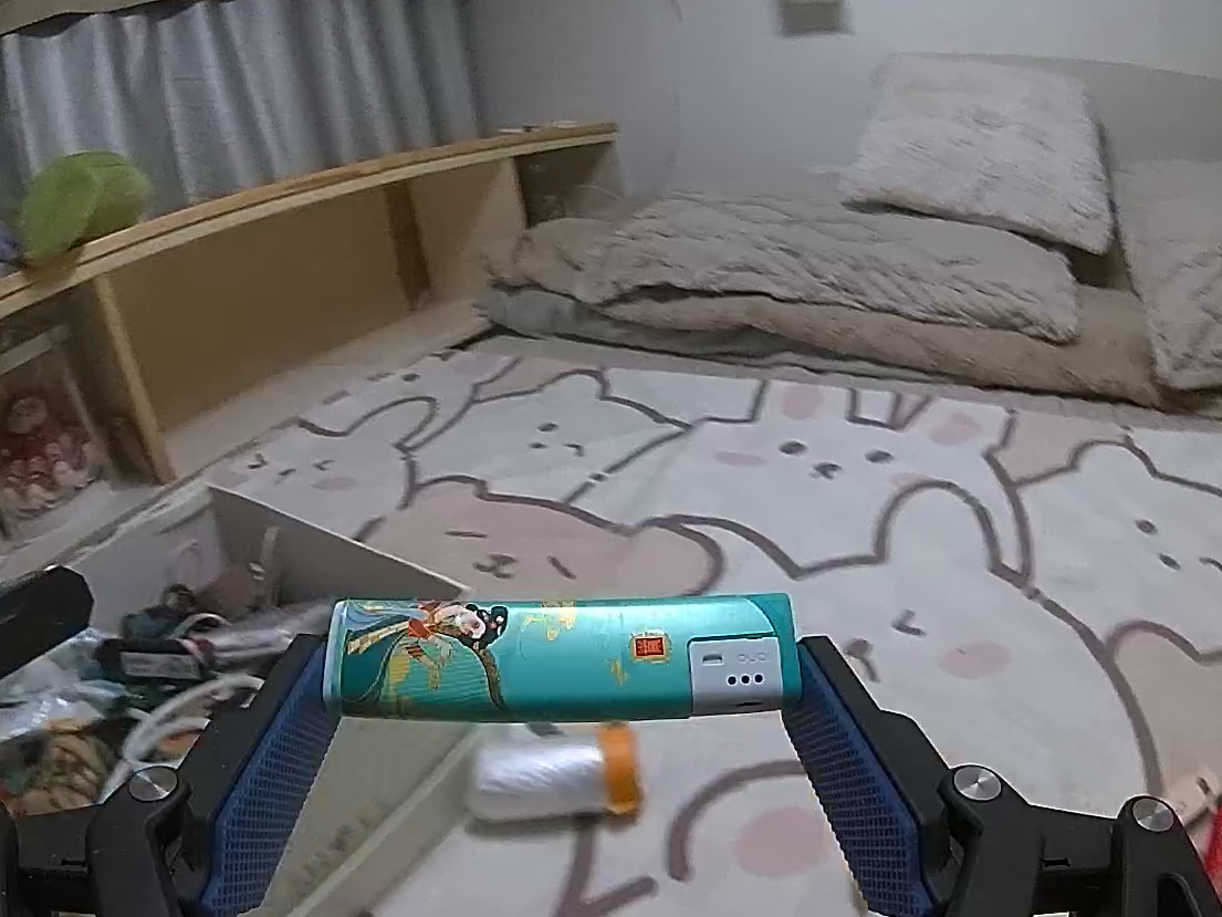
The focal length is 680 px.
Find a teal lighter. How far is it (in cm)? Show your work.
Pixel: (659, 654)
Endpoints: (560, 603), (562, 721)
Size in the image = √((562 - 560)² + (721 - 603)²) = 118 px
Actual size ≈ 1.9 cm
Depth = focal length · actual size / size in the image = 680 · 1.9 / 118 = 10.9 cm
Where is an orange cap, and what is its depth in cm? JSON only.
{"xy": [623, 789], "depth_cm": 29.8}
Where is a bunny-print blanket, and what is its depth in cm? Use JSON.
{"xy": [1096, 610], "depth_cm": 34.2}
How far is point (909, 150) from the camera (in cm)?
76.8
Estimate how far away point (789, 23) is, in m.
0.975
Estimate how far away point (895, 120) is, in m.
0.798
